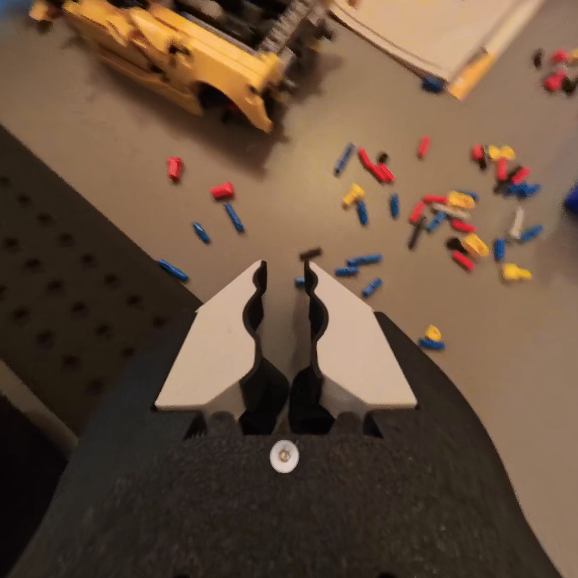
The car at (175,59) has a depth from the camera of 15.6cm.
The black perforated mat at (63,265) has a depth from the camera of 15.5cm.
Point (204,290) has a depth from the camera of 17.4cm.
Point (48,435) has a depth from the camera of 16.0cm.
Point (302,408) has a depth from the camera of 15.9cm.
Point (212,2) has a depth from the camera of 15.5cm.
